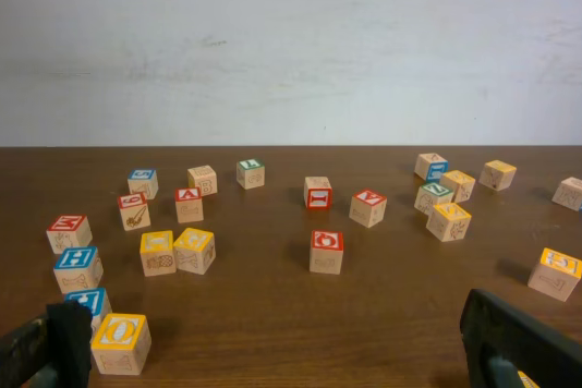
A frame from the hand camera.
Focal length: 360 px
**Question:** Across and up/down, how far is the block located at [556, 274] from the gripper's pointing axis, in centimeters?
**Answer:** Right by 26.8 cm, down by 13.7 cm

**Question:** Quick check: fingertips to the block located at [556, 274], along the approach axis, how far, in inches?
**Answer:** Roughly 7.4 in

